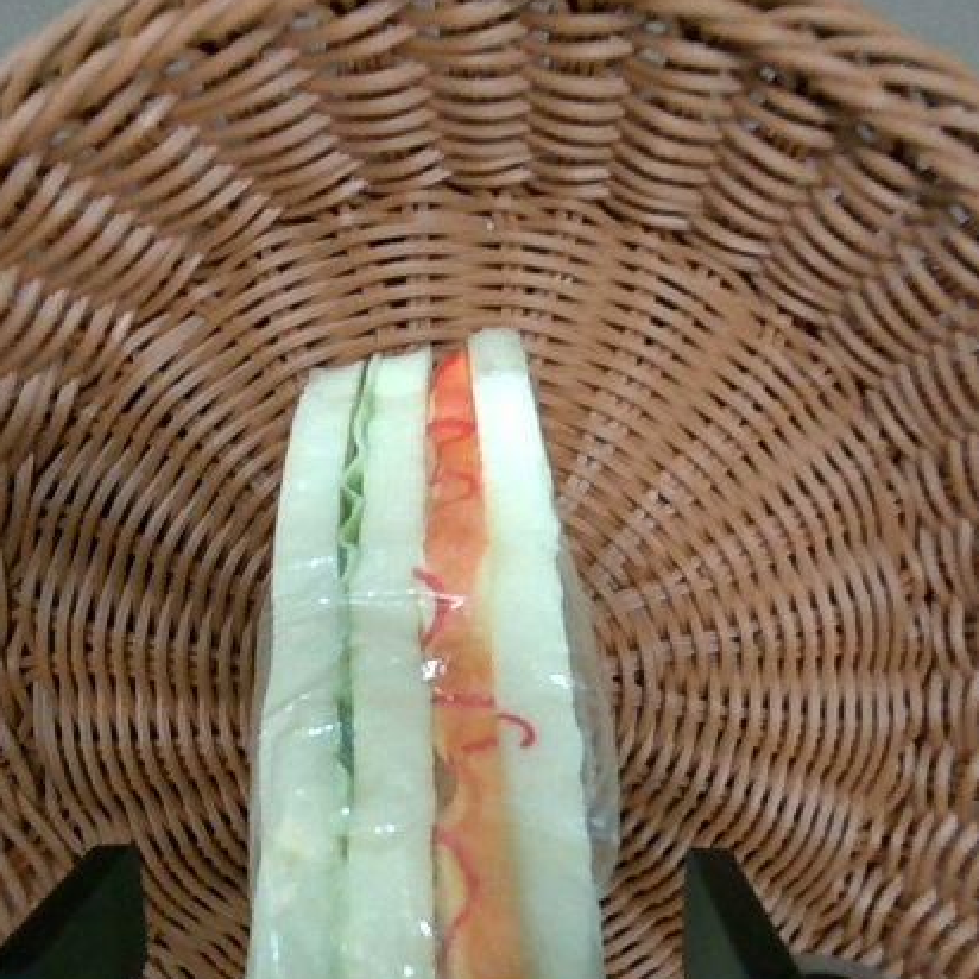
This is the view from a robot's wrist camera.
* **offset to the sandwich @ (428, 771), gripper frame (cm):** 0 right, then 3 up, then 3 back
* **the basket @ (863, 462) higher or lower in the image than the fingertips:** higher
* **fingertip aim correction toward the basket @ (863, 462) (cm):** 10 right, then 7 up
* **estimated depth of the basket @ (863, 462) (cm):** 21
